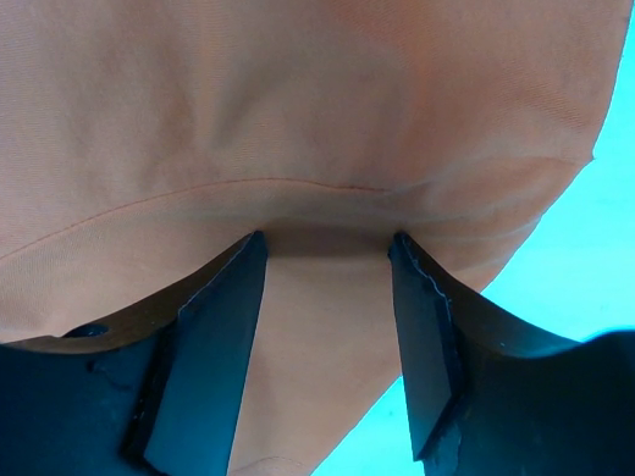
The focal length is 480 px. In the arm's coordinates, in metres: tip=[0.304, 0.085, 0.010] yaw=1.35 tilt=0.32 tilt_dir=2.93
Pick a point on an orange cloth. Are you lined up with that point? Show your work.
Orange cloth: pixel (325, 70)
Where the gripper would land: (328, 246)
Error right in the picture ≈ 0.000 m
Error up in the picture ≈ 0.057 m
Picture right, in the arm's axes = (cos(yaw), sin(yaw)) = (cos(1.35), sin(1.35)) = (0.219, 0.976)
Picture up, in the arm's axes = (-sin(yaw), cos(yaw)) = (-0.976, 0.219)
Move = error right × picture right + error up × picture up = 0.000 × (0.219, 0.976) + 0.057 × (-0.976, 0.219) = (-0.056, 0.012) m
Target = tip + move = (0.304, 0.085) + (-0.056, 0.012) = (0.248, 0.097) m
Length of the move = √((-0.056)² + 0.012²) = 0.057 m
Lined up (within 0.02 m)? 0.057 ≥ 0.02, so no
